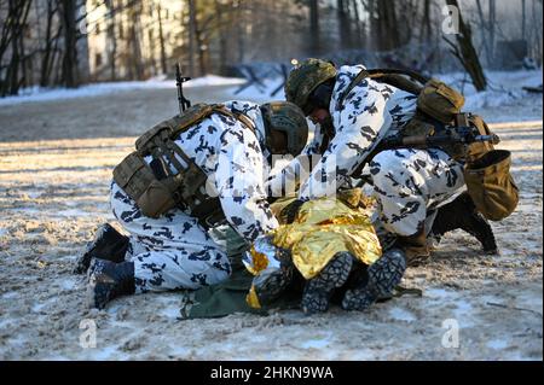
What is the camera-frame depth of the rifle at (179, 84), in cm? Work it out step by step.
Edge pixels: (178, 62), (181, 112)
Actual span parallel to the image plane ≈ 30.6 cm
Span in the image = sqrt((181 - 178)^2 + (112 - 62)^2) = 50 px
Focal length ≈ 770 px
Depth = focal length * actual span / span in the image = 770 * 30.6 / 50 = 471.2 cm
